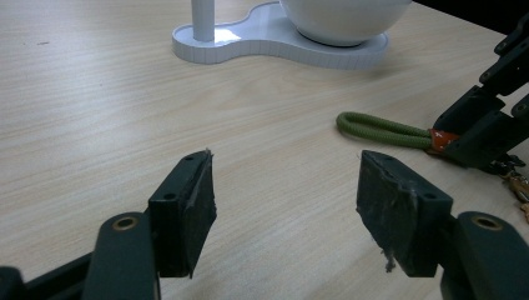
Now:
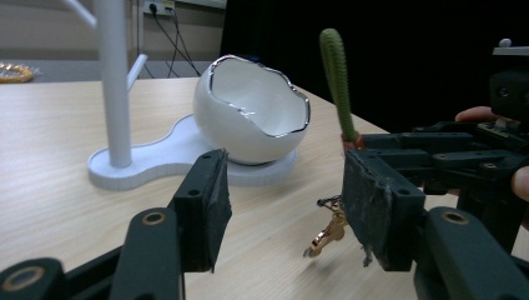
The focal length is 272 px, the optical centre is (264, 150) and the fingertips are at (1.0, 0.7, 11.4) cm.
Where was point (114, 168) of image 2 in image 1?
[199, 41]
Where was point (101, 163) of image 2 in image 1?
[186, 37]
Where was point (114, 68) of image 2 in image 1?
out of view
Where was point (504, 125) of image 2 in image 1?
out of view
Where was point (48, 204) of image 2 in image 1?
[141, 69]
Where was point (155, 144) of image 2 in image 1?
[235, 25]
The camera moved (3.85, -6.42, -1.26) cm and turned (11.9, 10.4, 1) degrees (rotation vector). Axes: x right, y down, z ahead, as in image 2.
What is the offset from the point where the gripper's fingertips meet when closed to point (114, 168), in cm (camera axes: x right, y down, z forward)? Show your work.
In image 1: (199, 41)
Lens distortion: small
With the camera's turn undone = (199, 41) rotated by (-11.9, -10.4, -1) degrees = (148, 99)
Disparity in y = 99 - 168 = -69 px
Pixels from centre = 99 - 150 = -51 px
Depth = (focal length * move down - pixels from centre * move ahead) / disparity = (272 * (-6.42) - (-51) * (-1.26)) / (-69) = (-1746.24 - 64.26) / (-69) = -1810.5 / (-69) = 26.2 cm
Right of the camera: about -14.6 cm
Down from the camera: about 1.7 cm
Offset = (right, down, depth) - fingertips = (-14.6, 1.7, 26.2) - (1.0, 0.7, 11.4) = (-15.6, 1.0, 14.8) cm
If I closed now, would that point be between the fingertips? no
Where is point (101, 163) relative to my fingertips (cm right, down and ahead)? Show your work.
In image 1: (186, 37)
Lens distortion: small
With the camera's turn undone = (186, 37) rotated by (-11.9, -10.4, -1) degrees = (134, 95)
Disparity in y = 95 - 163 = -68 px
Pixels from centre = 95 - 150 = -55 px
Depth = (focal length * move down - pixels from centre * move ahead) / disparity = (272 * (-6.42) - (-55) * (-1.26)) / (-68) = (-1746.24 - 69.3) / (-68) = -1815.54 / (-68) = 26.7 cm
Right of the camera = (x - centre x) * depth / focal length = (101 - 264) * 26.7 / 272 = -16.0 cm
Down from the camera = (y - centre y) * depth / focal length = (163 - 150) * 26.7 / 272 = 1.3 cm
Offset = (right, down, depth) - fingertips = (-16.0, 1.3, 26.7) - (1.0, 0.7, 11.4) = (-17.0, 0.6, 15.3) cm
If I closed now, would that point be between the fingertips? no
